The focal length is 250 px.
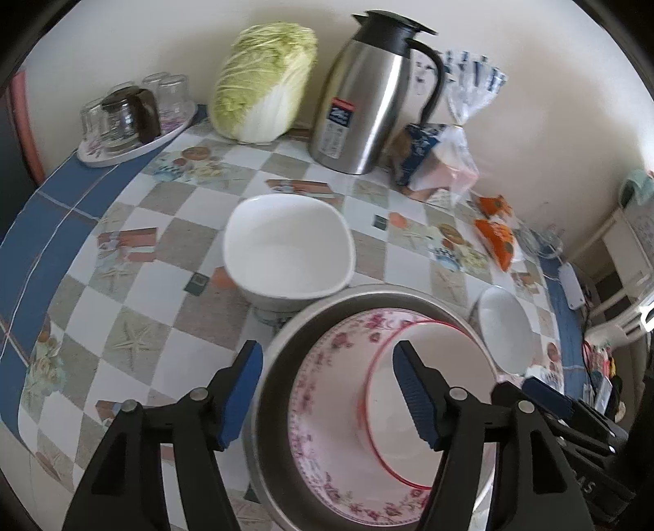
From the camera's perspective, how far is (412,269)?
30.9cm

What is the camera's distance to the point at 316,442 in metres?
0.15

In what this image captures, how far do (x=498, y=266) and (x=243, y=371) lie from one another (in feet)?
1.46

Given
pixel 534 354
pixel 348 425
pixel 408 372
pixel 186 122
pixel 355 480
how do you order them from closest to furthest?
pixel 408 372, pixel 355 480, pixel 348 425, pixel 534 354, pixel 186 122

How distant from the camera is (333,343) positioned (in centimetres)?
18.4

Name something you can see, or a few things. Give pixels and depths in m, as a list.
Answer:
- square bowl (286, 257): 0.269 m
- steel basin (269, 367): 0.154 m
- red-rimmed bowl (394, 415): 0.188 m
- floral plate (327, 408): 0.178 m

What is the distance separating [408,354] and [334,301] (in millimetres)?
99

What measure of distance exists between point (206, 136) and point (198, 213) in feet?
0.65

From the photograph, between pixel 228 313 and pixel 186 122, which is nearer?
pixel 228 313

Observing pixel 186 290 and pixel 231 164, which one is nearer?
pixel 186 290

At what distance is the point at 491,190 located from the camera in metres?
0.48

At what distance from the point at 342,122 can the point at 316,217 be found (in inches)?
7.17

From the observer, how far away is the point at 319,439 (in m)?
0.15

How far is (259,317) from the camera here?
0.759 feet

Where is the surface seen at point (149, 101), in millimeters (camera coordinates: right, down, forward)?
(-280, -284, 244)

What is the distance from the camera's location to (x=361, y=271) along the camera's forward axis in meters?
0.29

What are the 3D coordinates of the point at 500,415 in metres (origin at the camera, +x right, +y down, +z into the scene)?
(0.060, 0.046, 0.062)

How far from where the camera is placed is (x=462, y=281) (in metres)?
0.33
